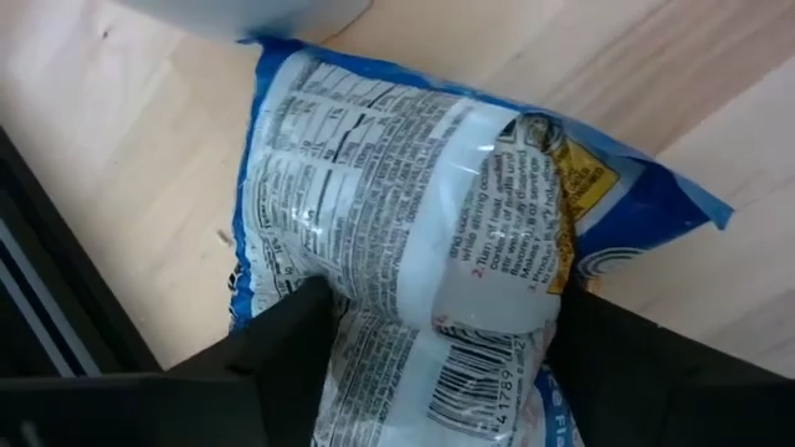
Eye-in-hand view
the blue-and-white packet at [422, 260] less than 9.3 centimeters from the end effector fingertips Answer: yes
